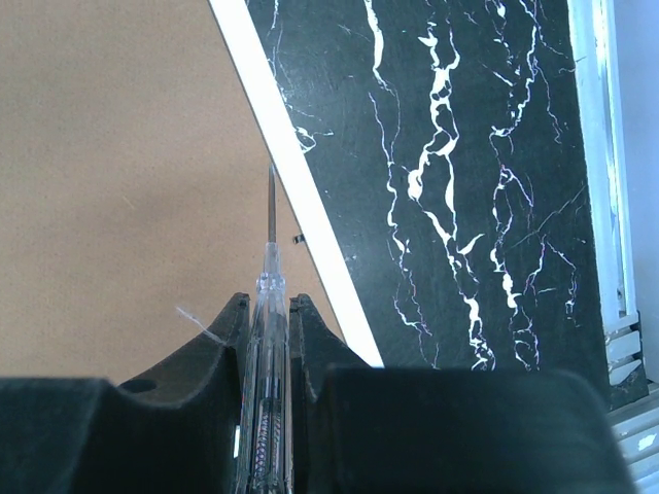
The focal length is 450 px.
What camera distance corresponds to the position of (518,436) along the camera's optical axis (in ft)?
0.104

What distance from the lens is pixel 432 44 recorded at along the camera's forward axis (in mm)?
305

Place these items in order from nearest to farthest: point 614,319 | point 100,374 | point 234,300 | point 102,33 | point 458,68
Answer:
point 234,300
point 102,33
point 100,374
point 458,68
point 614,319

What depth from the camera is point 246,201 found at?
266mm

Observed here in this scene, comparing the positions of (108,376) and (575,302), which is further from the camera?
(575,302)

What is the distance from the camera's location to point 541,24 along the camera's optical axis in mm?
327

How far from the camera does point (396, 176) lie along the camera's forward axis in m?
0.313

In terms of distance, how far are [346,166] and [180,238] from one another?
0.388 feet

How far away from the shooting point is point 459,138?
32.2cm

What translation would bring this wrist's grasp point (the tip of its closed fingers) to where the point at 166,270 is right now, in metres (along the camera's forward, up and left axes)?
(0.110, 0.005, 0.077)

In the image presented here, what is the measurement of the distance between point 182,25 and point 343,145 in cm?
12.0

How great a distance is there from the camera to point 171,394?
6.5cm

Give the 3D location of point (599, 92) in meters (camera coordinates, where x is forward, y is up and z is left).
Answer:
(0.360, 0.120, -0.208)

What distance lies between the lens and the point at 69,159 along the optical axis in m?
0.233

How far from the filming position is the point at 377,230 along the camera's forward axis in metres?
0.315

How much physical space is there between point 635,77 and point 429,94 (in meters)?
0.191

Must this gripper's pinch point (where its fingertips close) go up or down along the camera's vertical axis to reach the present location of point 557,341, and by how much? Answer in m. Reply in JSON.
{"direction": "down", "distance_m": 0.059}

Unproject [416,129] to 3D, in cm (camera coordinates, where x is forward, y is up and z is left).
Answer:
(31.2, 8.1, -5.9)

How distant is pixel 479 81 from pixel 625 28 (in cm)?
14.6

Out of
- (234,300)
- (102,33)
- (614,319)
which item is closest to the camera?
(234,300)

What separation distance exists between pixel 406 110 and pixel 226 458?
27.3 centimetres

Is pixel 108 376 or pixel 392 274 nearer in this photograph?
pixel 108 376

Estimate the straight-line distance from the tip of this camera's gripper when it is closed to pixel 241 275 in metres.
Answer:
0.129

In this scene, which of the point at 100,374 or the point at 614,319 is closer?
the point at 100,374

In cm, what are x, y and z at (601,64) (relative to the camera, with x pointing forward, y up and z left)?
(35.8, 14.0, -20.8)

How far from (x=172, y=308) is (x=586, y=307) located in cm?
32.9

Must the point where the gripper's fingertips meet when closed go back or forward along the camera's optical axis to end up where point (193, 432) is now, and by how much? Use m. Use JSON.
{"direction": "back", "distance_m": 0.096}
